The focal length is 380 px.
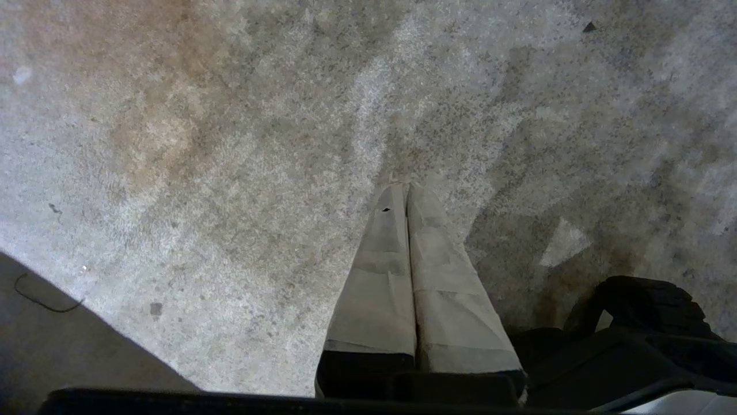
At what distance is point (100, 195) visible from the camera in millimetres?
486

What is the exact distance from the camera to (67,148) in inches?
18.60

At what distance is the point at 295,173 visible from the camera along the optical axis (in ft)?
1.540

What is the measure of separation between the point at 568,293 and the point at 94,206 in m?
0.646

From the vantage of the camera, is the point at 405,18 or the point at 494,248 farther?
the point at 494,248

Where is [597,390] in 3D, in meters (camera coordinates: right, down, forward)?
(0.180, 0.138, 0.289)

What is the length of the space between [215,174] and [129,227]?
0.473 ft

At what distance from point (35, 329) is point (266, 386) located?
1.129 feet

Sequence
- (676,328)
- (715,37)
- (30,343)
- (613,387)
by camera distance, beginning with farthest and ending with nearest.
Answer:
(30,343), (715,37), (676,328), (613,387)

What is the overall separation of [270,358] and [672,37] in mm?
648

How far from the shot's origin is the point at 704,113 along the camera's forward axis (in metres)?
0.437

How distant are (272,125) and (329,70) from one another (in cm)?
9.7

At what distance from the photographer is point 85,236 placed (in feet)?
1.650

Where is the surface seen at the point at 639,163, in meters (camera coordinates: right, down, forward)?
(0.335, -0.062, 0.455)

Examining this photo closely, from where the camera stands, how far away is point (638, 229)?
1.567 feet

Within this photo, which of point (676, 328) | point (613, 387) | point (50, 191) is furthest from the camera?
point (50, 191)

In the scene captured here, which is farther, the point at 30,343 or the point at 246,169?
the point at 30,343

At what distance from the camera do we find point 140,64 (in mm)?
442

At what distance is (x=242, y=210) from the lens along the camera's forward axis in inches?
19.02

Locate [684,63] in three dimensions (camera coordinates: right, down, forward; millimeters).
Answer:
(363, -173, 424)

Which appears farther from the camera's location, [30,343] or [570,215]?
[30,343]

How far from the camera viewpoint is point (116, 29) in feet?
1.419

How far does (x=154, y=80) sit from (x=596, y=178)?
556mm
